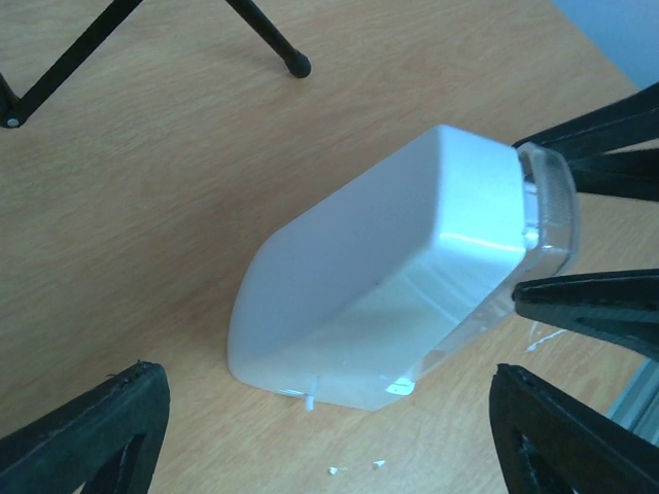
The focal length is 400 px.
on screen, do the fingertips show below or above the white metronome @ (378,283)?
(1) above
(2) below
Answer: (2)
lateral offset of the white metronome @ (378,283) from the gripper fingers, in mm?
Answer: 14 millimeters to the right.
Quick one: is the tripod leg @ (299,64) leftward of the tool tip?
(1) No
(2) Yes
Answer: (2)
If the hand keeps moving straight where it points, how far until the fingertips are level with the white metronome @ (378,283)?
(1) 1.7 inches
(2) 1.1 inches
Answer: (2)
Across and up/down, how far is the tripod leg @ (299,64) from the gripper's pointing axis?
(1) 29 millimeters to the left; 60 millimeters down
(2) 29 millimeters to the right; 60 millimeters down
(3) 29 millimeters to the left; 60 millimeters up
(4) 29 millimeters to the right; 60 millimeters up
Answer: (3)
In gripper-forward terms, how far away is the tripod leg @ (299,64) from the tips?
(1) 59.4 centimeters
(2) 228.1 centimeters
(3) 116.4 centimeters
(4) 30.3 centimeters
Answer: (4)
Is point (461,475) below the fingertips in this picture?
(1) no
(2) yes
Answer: (2)
